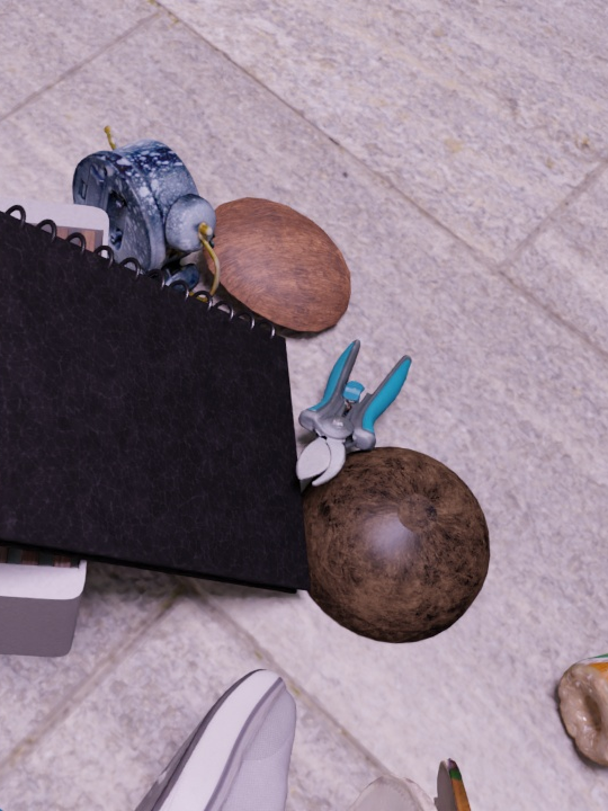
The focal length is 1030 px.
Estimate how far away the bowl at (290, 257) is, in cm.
69.5
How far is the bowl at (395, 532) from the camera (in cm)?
61.3
